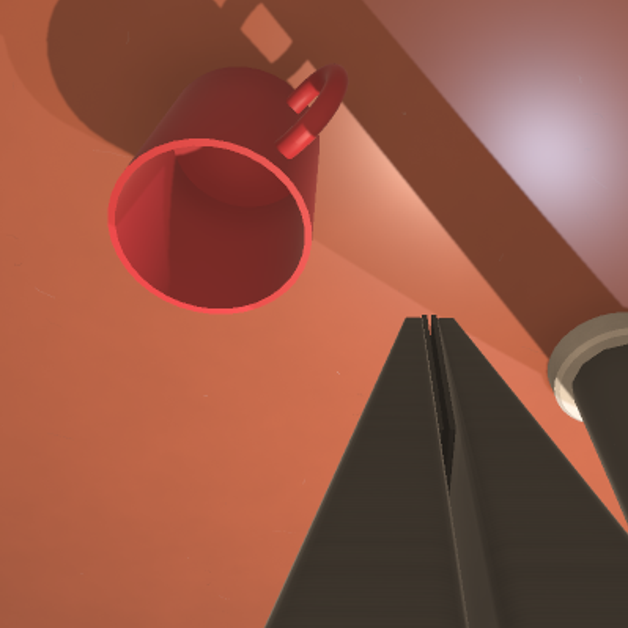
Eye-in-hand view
Operator: how far should the hand go to the side and up or down to be in front of the spot at pixel column 19, row 441
Robot: 11 in to the left, then 10 in down
Operator: Side offset from my fingertips to the mug?
Robot: 4 in to the left
Operator: Should the end effector go left or right so it's aligned with the spot at pixel column 115, row 117?
Robot: Left
Operator: if the hand moves 20 in straight ahead, does it still fall short of the mug
Robot: No
